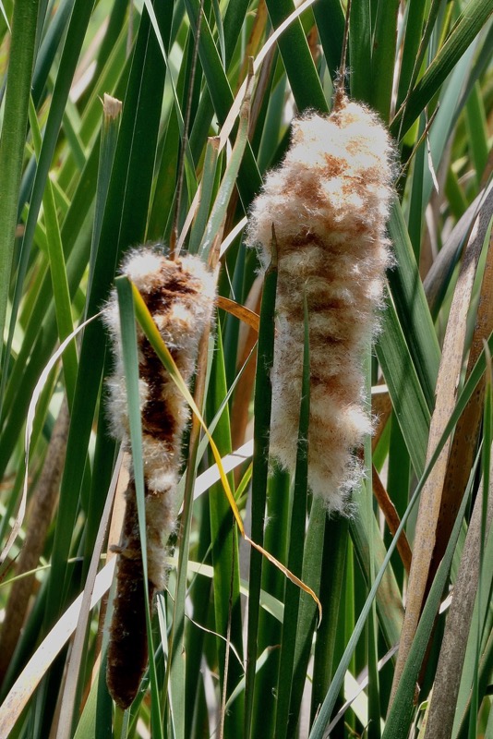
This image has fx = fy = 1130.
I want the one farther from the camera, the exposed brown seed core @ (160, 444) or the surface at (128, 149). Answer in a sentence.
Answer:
For the exposed brown seed core @ (160, 444) versus the surface at (128, 149), the deeper object is the surface at (128, 149).
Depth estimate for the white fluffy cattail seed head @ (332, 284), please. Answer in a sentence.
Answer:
Along the camera's viewing axis, the white fluffy cattail seed head @ (332, 284) is 51.6 centimetres out.
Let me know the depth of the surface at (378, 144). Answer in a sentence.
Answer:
In this image, the depth of the surface at (378, 144) is roughly 52.7 centimetres.
